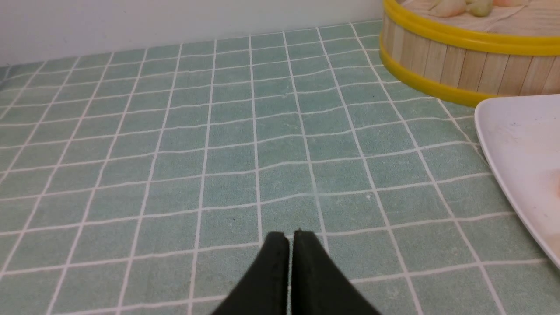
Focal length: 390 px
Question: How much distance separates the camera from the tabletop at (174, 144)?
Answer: 38.9 centimetres.

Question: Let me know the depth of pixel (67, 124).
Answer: 43.0 centimetres.

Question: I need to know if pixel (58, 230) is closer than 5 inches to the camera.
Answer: No.

